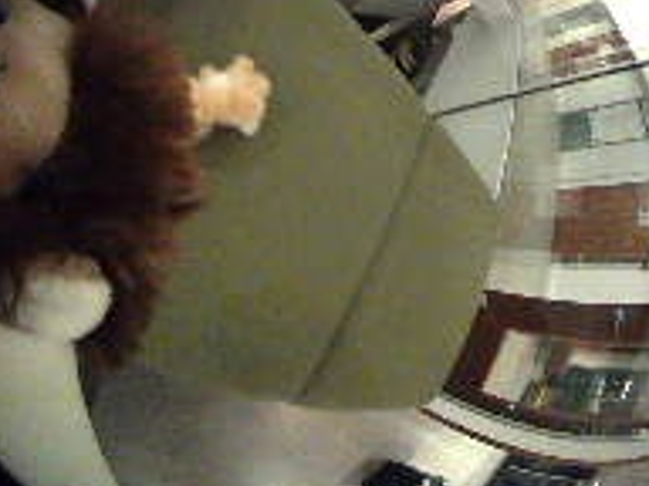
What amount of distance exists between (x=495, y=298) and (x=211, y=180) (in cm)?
192.2

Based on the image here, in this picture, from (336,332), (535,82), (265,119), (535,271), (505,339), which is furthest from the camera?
(535,82)

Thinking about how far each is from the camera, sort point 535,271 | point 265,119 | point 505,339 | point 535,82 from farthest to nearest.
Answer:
point 535,82
point 535,271
point 505,339
point 265,119

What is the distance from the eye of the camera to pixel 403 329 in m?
0.597

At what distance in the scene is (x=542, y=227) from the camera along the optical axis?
1877 millimetres

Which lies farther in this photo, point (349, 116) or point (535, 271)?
point (535, 271)

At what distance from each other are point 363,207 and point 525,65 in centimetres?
407.3

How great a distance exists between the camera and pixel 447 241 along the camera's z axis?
2.103 feet

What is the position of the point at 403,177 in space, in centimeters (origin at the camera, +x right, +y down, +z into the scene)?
(17.5, -13.7, 52.2)

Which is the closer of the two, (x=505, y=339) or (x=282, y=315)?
(x=282, y=315)

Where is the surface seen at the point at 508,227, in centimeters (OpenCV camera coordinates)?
(160.3, -2.3, 192.7)

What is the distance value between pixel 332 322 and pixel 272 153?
0.323m

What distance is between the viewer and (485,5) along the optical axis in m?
2.584

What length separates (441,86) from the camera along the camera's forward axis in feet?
10.837

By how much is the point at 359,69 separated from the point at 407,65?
559.0 cm

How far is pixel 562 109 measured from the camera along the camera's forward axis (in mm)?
2668

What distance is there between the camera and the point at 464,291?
728 millimetres

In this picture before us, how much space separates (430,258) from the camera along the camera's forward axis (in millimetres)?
609

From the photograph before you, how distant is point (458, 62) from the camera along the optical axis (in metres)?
3.181

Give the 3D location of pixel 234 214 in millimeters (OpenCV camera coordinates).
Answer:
(-129, -36, 355)

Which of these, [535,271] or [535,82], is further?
[535,82]

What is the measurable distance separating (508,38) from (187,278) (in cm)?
495.9

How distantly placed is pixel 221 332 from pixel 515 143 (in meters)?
2.941
